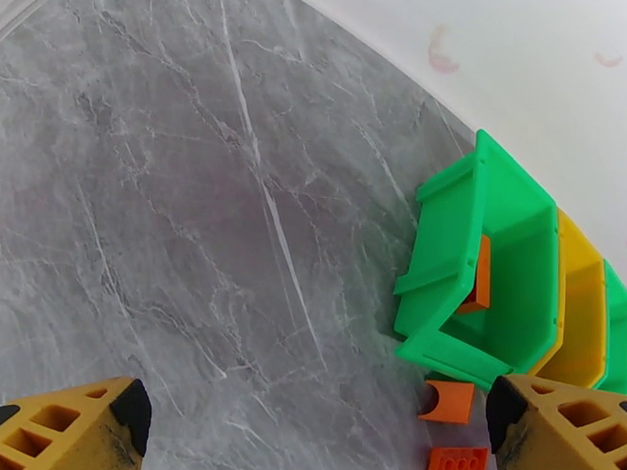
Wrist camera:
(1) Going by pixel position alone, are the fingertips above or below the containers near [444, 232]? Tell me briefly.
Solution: In the photo, the fingertips are below the containers near [444, 232].
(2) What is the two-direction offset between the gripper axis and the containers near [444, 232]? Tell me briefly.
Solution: Move 91mm right and 61mm down.
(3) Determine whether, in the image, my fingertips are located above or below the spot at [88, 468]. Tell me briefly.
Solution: The fingertips appear above the spot at [88, 468] in the image.
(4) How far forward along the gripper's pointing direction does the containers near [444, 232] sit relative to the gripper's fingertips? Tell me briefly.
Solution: Looks like 186mm.
